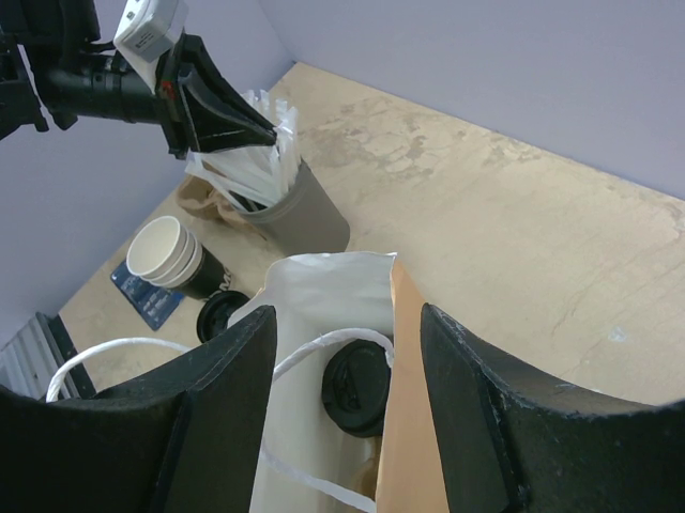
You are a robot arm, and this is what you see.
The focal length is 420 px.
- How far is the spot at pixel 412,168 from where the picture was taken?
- The spot at pixel 412,168 lies at roughly 25.3 in from the camera.
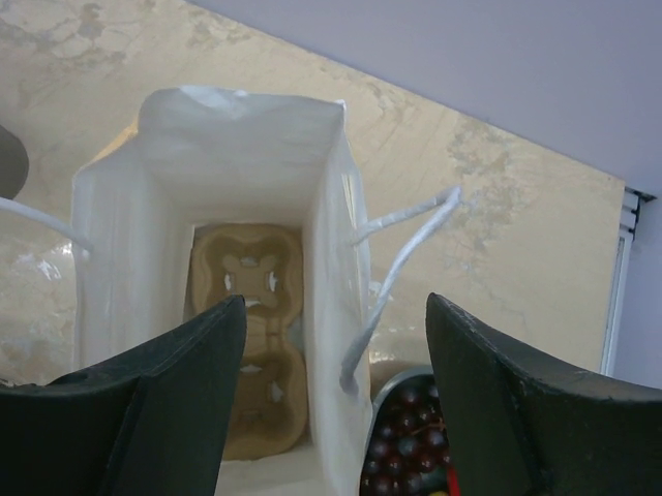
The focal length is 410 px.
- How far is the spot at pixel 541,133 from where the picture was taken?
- The spot at pixel 541,133 lies at roughly 20.4 in from the camera.
